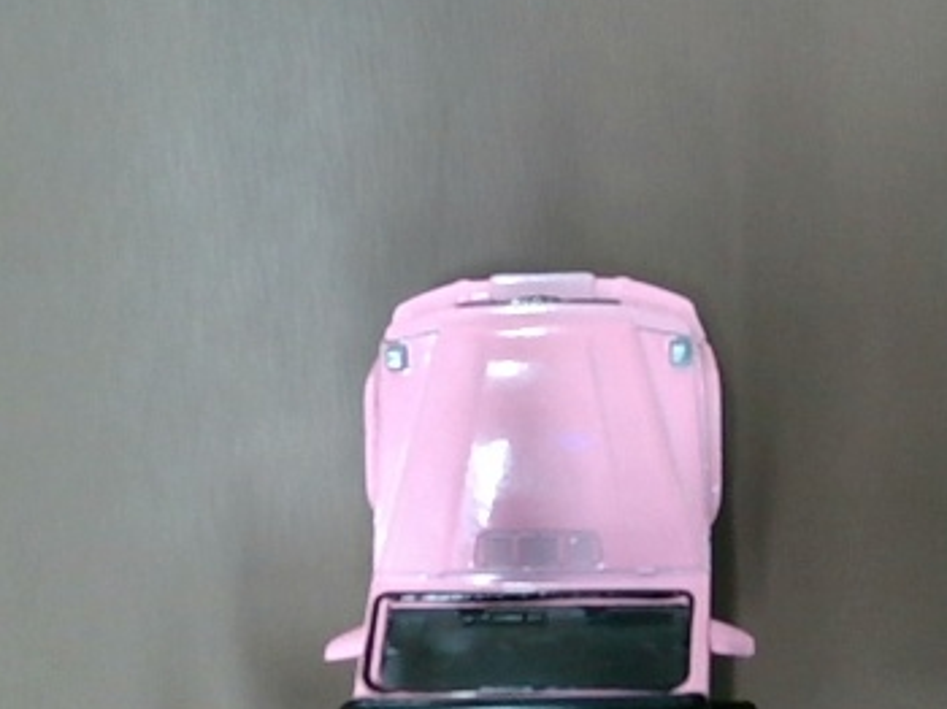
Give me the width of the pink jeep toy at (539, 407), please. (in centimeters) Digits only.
4.9
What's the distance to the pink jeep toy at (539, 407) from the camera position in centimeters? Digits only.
14.1
